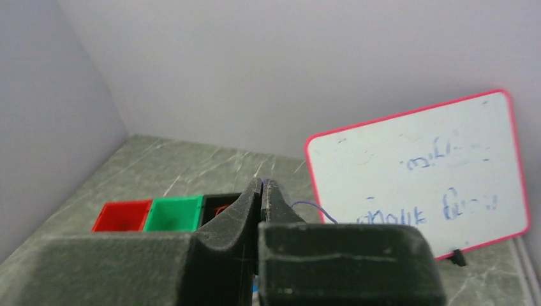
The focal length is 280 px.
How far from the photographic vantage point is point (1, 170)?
65.2 centimetres

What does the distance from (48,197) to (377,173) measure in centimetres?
86.3

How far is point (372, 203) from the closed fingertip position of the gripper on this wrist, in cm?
42.3

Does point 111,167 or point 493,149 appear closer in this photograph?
point 493,149

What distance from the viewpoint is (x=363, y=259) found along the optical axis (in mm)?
31

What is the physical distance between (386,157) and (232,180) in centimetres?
42.9

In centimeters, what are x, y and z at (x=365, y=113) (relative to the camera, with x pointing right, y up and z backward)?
(21.4, 9.0, -65.9)

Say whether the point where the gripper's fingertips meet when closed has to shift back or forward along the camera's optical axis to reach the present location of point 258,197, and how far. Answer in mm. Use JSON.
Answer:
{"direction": "back", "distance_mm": 37}

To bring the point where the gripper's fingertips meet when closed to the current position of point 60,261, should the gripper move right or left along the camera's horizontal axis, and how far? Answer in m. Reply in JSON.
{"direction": "left", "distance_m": 0.019}

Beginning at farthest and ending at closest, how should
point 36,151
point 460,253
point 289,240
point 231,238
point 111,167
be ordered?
point 111,167 > point 36,151 > point 460,253 > point 231,238 > point 289,240

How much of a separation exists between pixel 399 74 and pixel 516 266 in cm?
44.8

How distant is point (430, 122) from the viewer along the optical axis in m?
0.520

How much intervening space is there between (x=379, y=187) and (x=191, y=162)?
1.842 feet

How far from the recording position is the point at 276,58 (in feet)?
2.092

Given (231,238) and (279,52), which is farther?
(279,52)

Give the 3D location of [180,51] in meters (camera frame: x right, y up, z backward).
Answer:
(-0.245, 0.258, -0.710)

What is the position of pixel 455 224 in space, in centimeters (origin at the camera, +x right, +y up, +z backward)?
(35.3, -14.2, -53.9)

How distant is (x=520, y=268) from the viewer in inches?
21.26

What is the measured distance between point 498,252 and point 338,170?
1.291ft

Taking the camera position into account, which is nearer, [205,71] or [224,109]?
[205,71]

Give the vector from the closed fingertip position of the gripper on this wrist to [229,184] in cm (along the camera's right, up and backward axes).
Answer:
(-12.1, -7.3, -62.2)

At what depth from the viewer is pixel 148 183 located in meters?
0.803

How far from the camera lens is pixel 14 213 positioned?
688 mm

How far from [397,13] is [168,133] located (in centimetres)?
75.8

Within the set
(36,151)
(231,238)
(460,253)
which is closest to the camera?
(231,238)

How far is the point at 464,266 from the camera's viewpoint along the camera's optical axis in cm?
52.8

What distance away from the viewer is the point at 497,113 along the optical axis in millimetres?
532
